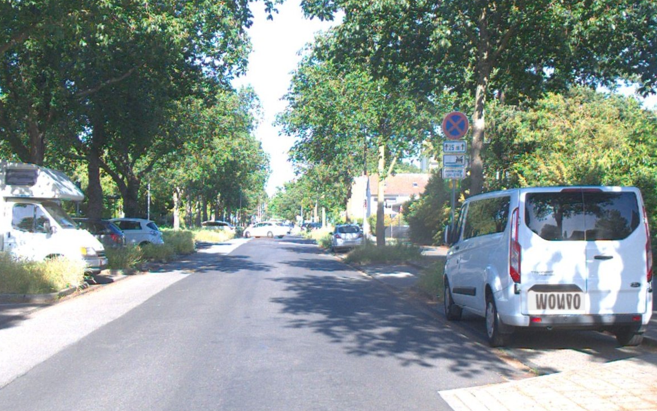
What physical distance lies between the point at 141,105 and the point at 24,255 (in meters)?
10.9

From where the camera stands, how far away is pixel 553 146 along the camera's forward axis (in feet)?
121

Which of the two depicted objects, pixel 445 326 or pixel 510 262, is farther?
pixel 445 326

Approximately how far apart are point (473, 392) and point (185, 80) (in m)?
21.2

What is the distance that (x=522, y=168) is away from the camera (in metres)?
38.4

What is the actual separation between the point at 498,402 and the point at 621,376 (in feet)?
6.04

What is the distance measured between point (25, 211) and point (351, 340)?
12.6 metres

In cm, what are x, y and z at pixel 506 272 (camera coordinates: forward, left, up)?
(1160, -224, -81)

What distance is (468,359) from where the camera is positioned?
35.9 feet

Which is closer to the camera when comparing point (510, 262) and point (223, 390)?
point (223, 390)

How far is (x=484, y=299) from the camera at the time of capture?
12.8 meters

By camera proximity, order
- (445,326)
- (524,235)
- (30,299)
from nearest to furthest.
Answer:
(524,235) < (445,326) < (30,299)

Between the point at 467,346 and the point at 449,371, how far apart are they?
94.3 inches

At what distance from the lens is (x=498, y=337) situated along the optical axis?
39.2ft

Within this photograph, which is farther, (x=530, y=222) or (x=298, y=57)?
(x=298, y=57)

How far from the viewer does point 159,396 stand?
794 cm

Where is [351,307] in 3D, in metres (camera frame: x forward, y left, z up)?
(17.44, -0.44, -1.86)

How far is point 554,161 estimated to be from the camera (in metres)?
36.4

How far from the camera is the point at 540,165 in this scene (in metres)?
37.5

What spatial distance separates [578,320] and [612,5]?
8999 millimetres

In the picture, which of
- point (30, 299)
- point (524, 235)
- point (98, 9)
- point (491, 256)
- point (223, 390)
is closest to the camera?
point (223, 390)

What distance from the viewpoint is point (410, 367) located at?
9994mm

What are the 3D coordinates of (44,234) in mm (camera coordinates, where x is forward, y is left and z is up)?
(22624, 7134, -697)
